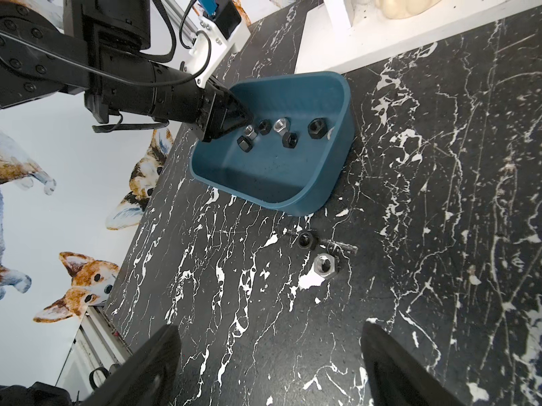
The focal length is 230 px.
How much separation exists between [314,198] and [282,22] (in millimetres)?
440

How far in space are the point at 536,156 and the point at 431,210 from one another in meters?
0.083

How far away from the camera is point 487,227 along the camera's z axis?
188mm

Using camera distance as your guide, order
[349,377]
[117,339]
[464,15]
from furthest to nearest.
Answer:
[117,339]
[464,15]
[349,377]

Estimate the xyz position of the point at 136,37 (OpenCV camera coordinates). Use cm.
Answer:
(-14.4, -16.6, 24.5)

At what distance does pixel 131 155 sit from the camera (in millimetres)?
593

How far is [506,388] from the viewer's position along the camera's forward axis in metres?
0.154

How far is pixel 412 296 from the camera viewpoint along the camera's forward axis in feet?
0.658

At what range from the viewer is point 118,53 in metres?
0.237

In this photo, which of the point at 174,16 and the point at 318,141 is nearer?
the point at 318,141

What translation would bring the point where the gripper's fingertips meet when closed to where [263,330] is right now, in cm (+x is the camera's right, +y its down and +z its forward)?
(-1.0, 9.1, 17.6)

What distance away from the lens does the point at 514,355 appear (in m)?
0.157

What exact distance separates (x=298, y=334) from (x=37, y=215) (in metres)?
0.565

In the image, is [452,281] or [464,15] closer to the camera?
[452,281]

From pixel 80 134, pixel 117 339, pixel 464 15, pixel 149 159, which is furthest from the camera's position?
pixel 149 159

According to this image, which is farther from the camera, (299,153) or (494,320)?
(299,153)

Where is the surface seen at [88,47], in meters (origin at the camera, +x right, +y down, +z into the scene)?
(-0.173, -0.138, 0.217)

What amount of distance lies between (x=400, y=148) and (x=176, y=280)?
38.5 cm

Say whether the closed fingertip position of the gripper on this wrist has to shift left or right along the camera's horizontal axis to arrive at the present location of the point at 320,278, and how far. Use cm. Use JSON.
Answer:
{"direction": "right", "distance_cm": 5.5}

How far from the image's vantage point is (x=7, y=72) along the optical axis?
182 millimetres

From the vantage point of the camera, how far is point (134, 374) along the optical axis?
65 mm

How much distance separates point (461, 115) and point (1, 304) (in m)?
0.789

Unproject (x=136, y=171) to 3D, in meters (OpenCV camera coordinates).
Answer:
(-0.356, -0.077, 0.603)

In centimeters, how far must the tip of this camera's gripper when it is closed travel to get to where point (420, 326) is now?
16.4

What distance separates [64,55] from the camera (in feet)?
0.659

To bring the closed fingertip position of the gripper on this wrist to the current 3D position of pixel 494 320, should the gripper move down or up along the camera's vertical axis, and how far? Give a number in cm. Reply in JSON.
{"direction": "down", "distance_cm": 3.0}

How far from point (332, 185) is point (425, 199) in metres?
0.093
